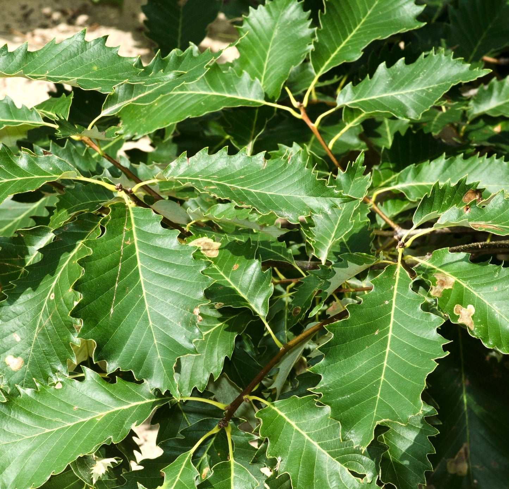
What's the camera's distance to the brown twig near (275,361) in meters? Round it. -> about 0.50m
From this vantage point, how far off is the spot at pixel (367,389) in meters? Round it. -> about 0.44m
Which is the closer of the two, the spot at pixel (67,401) or the spot at pixel (274,5)? -> the spot at pixel (67,401)
how far away is the green leaf near (140,296) from the camera in this shot
Answer in meters. Round it. -> about 0.45m
For this image, determine the depth of the spot at pixel (12,181). Answer in meters. Round it. -> about 0.47m
